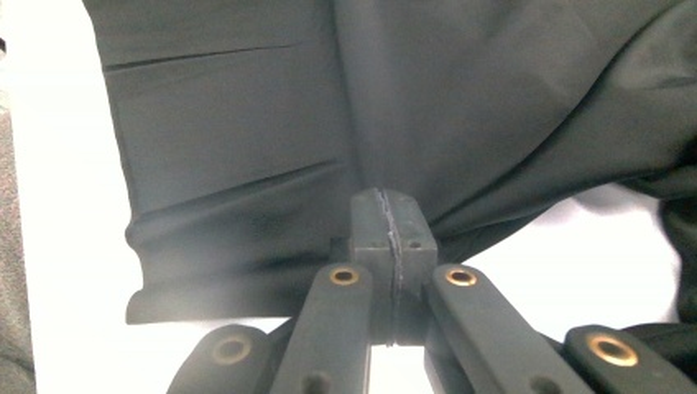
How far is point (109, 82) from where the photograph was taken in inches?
6.64

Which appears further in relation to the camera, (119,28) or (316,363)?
(119,28)

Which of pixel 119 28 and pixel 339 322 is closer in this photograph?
pixel 339 322

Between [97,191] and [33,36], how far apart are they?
0.099 meters

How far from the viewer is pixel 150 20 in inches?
7.21

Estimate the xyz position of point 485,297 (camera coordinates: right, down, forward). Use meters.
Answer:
(0.026, 0.019, 0.066)

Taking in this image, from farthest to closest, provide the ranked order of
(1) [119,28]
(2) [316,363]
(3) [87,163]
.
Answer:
(1) [119,28]
(3) [87,163]
(2) [316,363]

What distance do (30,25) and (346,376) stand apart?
22.9 cm

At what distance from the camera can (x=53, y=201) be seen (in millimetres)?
140

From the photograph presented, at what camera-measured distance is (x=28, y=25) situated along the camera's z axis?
17.6 centimetres

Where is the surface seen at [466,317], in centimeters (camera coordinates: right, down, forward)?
(2.0, 2.1, 6.2)

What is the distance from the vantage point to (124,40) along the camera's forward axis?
18.0 cm

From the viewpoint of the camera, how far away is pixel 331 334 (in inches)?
2.24

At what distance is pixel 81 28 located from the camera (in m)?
0.177

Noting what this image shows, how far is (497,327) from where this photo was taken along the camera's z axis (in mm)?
59

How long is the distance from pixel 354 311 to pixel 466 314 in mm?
20
